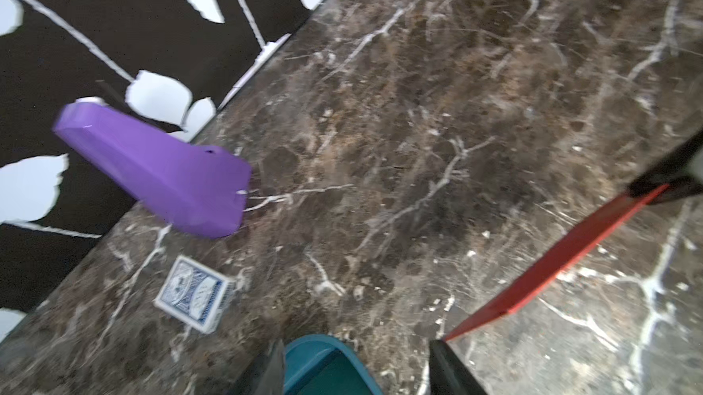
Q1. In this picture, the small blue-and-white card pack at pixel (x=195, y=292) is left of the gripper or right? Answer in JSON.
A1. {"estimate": "left"}

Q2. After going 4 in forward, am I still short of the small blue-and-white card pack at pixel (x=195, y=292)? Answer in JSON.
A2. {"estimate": true}

